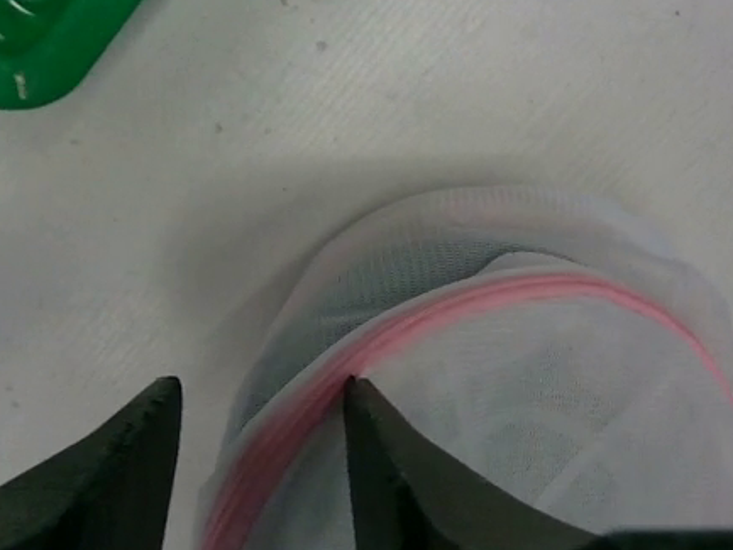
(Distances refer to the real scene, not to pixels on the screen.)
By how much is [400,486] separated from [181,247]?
0.508 ft

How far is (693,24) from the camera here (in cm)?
25.2

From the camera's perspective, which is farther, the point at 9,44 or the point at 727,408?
the point at 727,408

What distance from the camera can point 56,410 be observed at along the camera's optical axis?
0.227m

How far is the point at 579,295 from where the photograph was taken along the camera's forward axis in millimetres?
169

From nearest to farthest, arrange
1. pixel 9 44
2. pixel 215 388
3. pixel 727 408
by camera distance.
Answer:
pixel 9 44
pixel 727 408
pixel 215 388

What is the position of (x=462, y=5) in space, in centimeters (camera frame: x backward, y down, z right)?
(-22.1, -8.9, 3.2)

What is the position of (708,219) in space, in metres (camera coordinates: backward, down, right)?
(-0.290, -0.024, 0.143)

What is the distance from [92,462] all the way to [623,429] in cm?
13.7

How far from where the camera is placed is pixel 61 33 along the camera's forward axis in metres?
0.132

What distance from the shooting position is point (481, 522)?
0.234ft

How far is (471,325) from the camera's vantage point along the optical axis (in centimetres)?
16.0

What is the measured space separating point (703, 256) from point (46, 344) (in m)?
0.269

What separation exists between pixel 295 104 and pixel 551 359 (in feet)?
0.373

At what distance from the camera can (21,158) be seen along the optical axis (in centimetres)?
19.3

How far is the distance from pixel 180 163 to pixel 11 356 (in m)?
0.088

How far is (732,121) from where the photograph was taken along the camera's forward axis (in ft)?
0.900

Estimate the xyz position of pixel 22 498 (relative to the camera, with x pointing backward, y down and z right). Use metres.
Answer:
(-0.076, 0.027, -0.041)

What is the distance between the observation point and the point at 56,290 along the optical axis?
212 millimetres

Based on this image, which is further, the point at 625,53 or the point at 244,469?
the point at 625,53

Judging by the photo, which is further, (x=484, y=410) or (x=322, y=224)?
(x=322, y=224)

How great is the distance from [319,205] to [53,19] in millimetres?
114

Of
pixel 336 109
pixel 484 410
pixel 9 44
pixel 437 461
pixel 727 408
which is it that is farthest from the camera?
pixel 336 109
